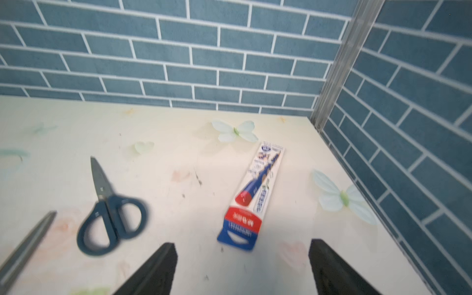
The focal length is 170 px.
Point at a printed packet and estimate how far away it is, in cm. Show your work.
Pixel: (255, 199)
Edges: (236, 190), (269, 201)
Size in the image = √((269 − 236)² + (201 − 190)²) = 35 px
True size ≈ 4.7 cm
Distance from the camera = focal length × true size / size in the image = 170 × 4.7 / 35 = 22.8 cm
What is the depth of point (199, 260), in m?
0.181
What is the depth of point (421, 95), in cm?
25.8
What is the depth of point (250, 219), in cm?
20.5
